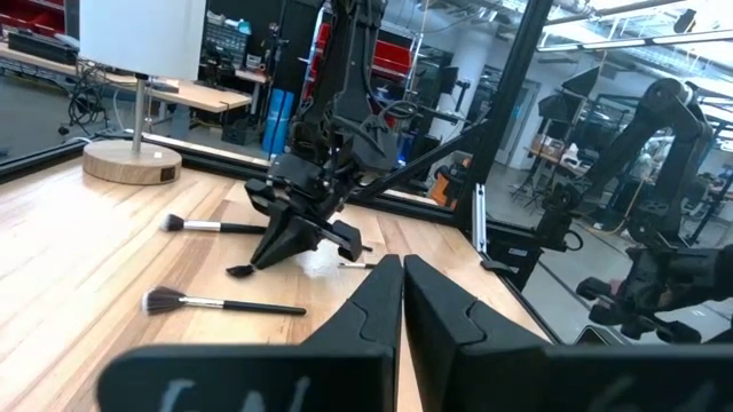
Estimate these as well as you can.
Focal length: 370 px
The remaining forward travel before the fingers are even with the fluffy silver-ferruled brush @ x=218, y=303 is 21.5 cm.
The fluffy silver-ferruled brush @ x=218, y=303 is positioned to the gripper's left.
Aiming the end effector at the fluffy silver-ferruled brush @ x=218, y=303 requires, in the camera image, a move down.
